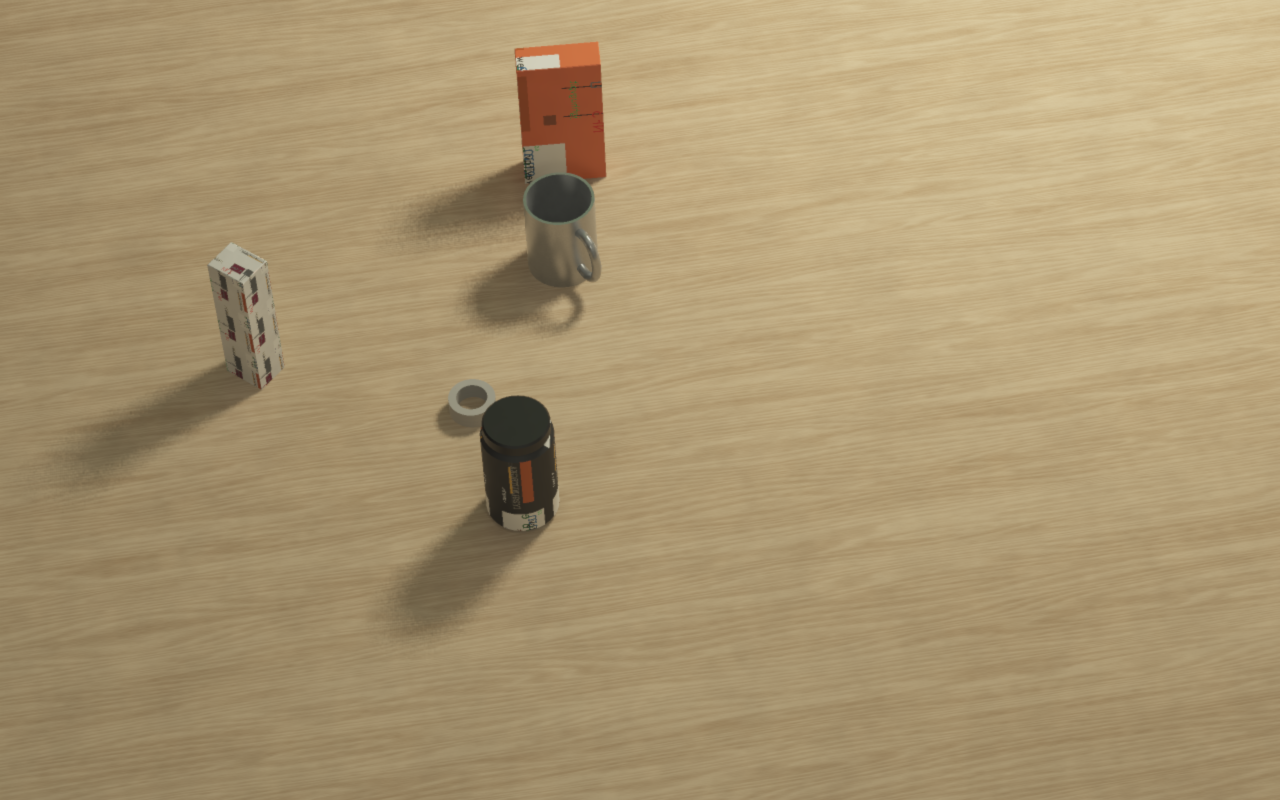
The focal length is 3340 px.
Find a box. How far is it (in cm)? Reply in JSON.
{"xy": [246, 315], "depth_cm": 334.7}
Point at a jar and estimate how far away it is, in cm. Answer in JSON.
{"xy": [519, 463], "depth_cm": 322.1}
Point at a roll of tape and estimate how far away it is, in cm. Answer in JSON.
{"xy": [467, 392], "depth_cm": 341.4}
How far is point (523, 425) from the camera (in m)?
3.223
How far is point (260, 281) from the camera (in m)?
3.334
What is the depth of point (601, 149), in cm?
357.8
